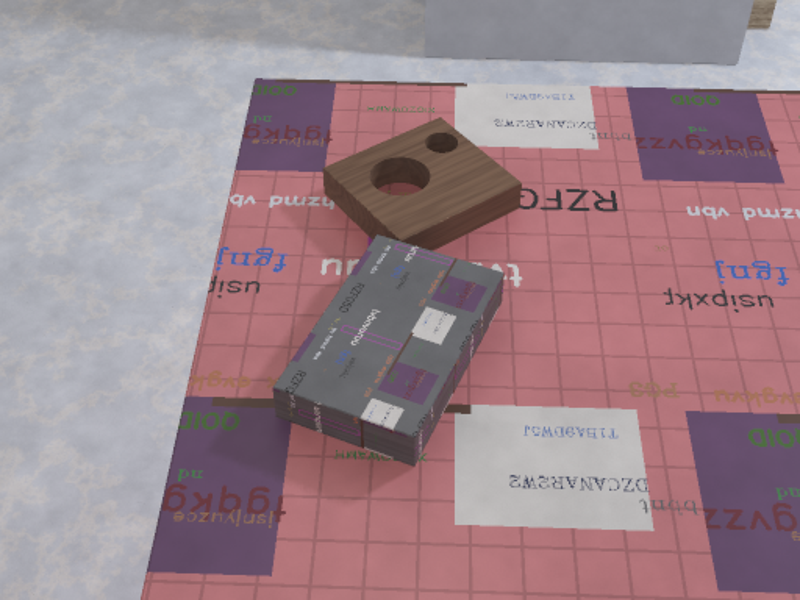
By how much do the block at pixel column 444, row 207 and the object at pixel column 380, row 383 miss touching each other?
About 5 mm
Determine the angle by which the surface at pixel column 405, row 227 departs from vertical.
About 89°
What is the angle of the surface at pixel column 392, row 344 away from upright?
About 90°
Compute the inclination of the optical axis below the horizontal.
About 45°
